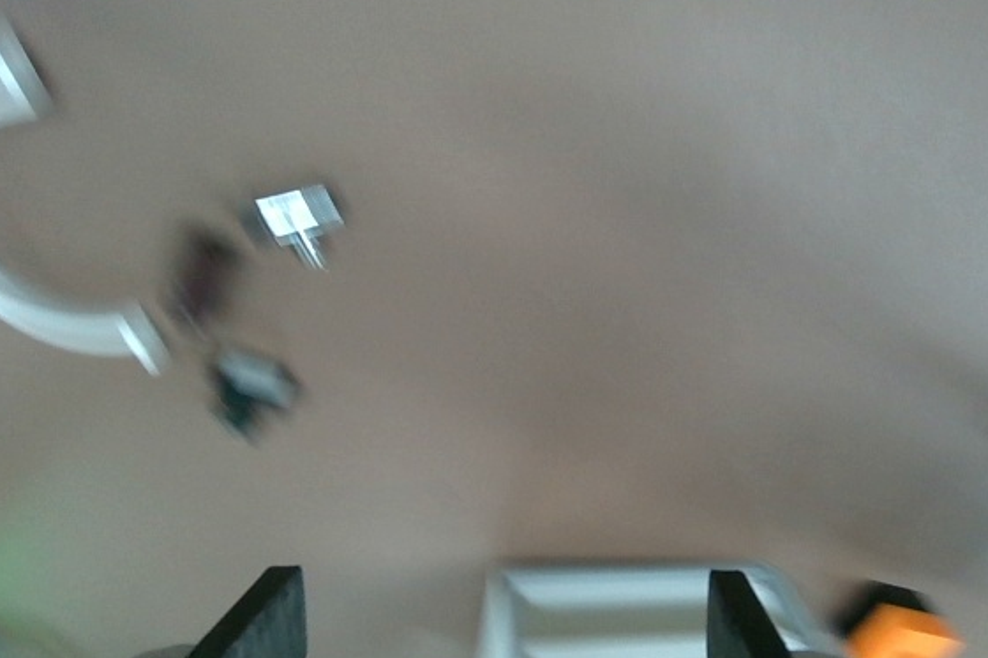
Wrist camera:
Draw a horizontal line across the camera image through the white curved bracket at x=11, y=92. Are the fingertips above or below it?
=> In the camera image, the fingertips are below the white curved bracket at x=11, y=92.
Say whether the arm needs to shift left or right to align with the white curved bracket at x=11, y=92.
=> Pretty sure it's left.
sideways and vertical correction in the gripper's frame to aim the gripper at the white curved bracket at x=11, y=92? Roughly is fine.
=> Shift 29 cm left and 19 cm up.
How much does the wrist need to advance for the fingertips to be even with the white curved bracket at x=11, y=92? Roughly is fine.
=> Around 23 cm forward.
